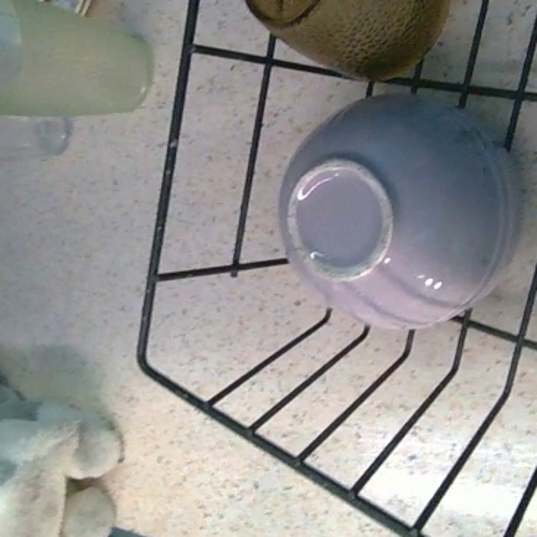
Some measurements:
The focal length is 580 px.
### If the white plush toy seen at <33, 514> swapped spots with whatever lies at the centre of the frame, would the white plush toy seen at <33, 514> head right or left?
Right

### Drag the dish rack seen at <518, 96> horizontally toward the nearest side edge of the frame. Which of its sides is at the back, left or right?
Left

